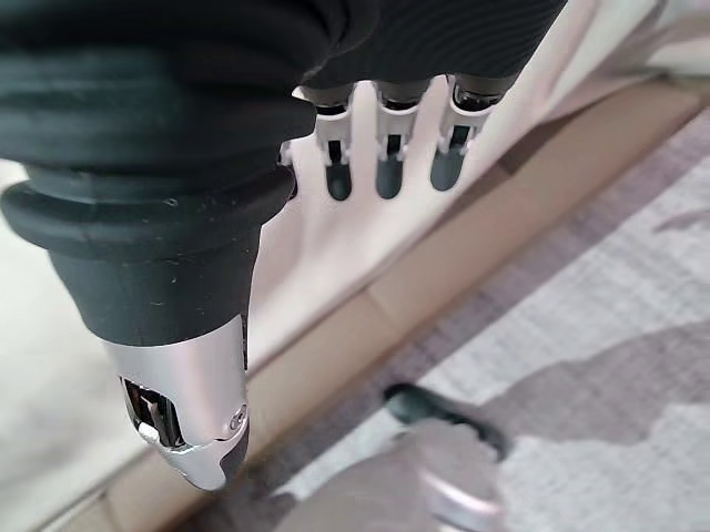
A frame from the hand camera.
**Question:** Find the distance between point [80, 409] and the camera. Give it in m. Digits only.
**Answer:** 0.347

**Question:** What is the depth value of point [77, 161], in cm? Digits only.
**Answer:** 4.4

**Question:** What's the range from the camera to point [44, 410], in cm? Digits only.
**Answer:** 32.8

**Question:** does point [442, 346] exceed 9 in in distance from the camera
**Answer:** yes

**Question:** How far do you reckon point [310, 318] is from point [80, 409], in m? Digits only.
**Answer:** 0.252

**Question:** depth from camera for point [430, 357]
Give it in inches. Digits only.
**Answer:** 23.2

